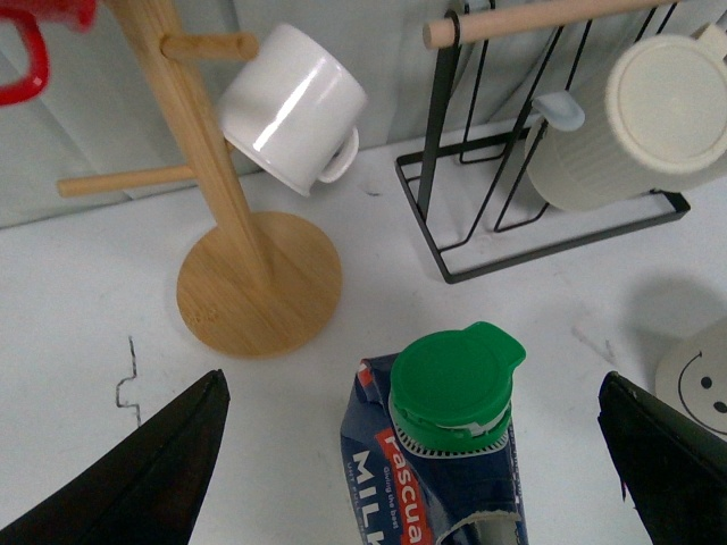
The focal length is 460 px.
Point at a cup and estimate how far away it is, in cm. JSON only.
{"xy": [289, 110], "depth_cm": 22.5}
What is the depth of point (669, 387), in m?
0.29
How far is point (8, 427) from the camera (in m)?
0.30
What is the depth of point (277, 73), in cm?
22.4
